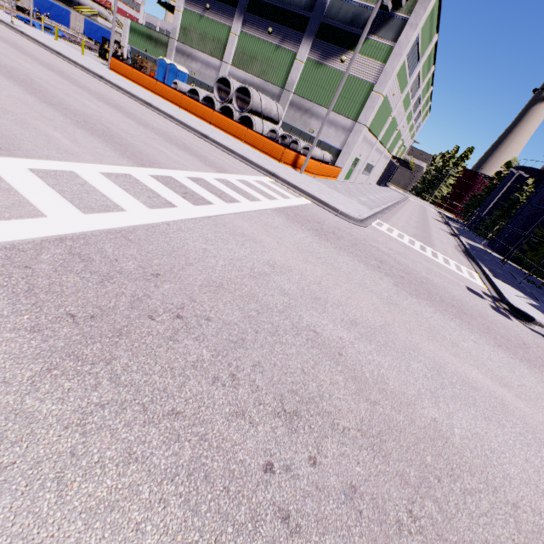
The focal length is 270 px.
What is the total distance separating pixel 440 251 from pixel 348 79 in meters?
17.3

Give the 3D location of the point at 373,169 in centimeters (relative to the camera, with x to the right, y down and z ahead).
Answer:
(1451, -1463, 3884)

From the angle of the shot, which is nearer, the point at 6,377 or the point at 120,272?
the point at 6,377

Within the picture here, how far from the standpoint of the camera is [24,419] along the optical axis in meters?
2.19

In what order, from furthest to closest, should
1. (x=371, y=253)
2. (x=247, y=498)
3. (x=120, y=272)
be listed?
(x=371, y=253) → (x=120, y=272) → (x=247, y=498)

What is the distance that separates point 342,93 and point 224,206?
2275cm

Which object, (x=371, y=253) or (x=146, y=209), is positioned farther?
(x=371, y=253)

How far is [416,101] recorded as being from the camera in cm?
3756

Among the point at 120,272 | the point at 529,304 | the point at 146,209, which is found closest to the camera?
the point at 120,272

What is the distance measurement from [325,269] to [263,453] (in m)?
5.18

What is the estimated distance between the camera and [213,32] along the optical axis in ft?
93.1

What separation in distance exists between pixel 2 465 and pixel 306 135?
2946 cm

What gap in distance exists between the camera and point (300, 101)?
2616cm

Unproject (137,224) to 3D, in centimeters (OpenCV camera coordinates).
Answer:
(-263, -92, 531)

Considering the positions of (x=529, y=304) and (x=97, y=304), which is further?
(x=529, y=304)

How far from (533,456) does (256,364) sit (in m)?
4.81

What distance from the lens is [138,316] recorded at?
11.5ft

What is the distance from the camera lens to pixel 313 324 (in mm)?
4945

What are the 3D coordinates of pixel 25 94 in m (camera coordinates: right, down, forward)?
(-8.40, -6.05, 9.28)

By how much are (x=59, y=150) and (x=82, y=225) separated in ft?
11.9

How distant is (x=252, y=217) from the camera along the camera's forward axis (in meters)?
8.38

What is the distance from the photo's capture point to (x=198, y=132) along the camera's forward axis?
16391mm

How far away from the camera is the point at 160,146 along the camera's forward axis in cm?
1080
